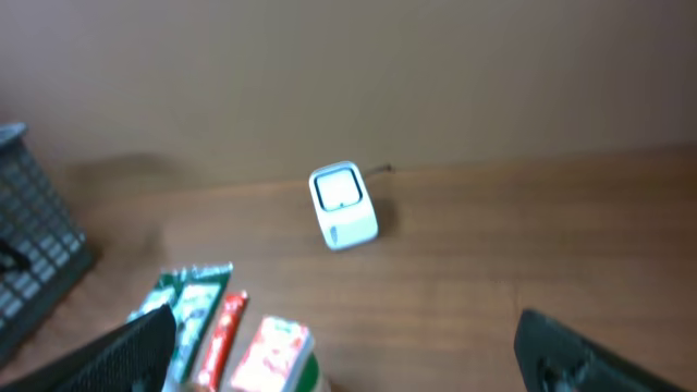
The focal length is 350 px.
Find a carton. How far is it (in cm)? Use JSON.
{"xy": [272, 354], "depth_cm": 33.6}
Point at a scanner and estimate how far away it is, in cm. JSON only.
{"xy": [343, 204], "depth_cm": 57.4}
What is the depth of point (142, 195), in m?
0.90
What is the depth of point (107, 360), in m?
0.07
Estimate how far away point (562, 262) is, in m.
0.47
